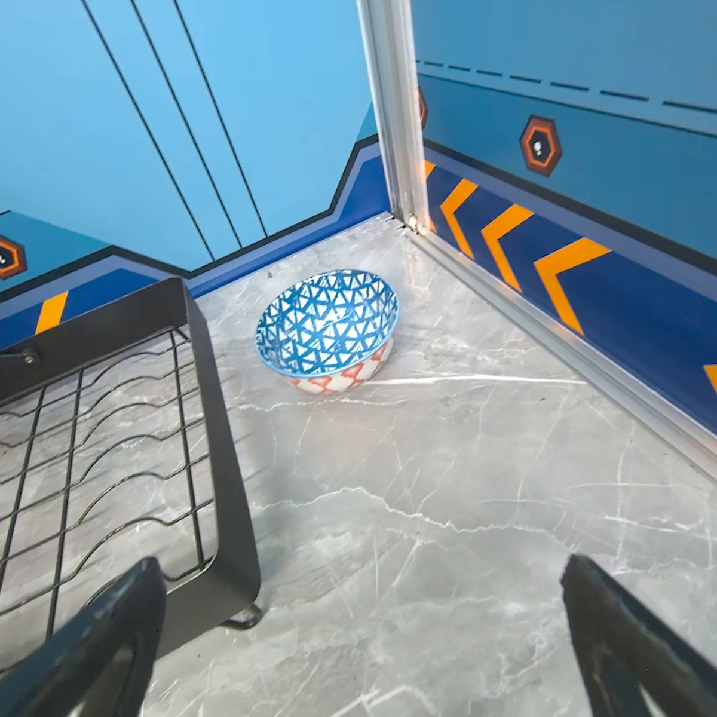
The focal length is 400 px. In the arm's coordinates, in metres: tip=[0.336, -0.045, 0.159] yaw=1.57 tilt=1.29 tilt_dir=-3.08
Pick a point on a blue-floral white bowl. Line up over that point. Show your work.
Blue-floral white bowl: at (326, 327)
Spot straight below the gripper: (426, 692)
Gap right in the picture ≈ -0.059 m
Gap up in the picture ≈ 0.251 m
Picture right, in the arm's axes = (cos(yaw), sin(yaw)) = (cos(1.57), sin(1.57)) = (0.001, 1.000)
Picture up, in the arm's axes = (-sin(yaw), cos(yaw)) = (-1.000, 0.001)
Move = gap right × picture right + gap up × picture up = -0.059 × (0.001, 1.000) + 0.251 × (-1.000, 0.001) = (-0.251, -0.059) m
Target = tip + move = (0.336, -0.045) + (-0.251, -0.059) = (0.085, -0.104) m
Length of the move = √((-0.251)² + (-0.059)²) = 0.258 m
Lined up to begin with (within 0.02 m)? 0.258 ≥ 0.02, so no
